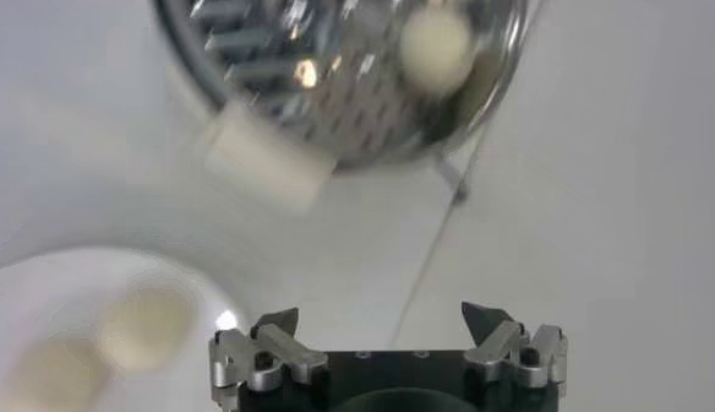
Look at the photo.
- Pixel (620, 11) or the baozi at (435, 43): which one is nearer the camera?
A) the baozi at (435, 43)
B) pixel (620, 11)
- A) the baozi at (435, 43)
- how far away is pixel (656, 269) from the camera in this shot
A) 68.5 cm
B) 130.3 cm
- A) 68.5 cm
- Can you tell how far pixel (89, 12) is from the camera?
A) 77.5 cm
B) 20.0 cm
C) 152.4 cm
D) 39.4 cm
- D) 39.4 cm
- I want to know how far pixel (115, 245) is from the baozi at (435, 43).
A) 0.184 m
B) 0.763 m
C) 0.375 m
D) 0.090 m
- C) 0.375 m
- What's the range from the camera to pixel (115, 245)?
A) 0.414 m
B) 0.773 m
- A) 0.414 m
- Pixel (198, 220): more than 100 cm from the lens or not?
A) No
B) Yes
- A) No
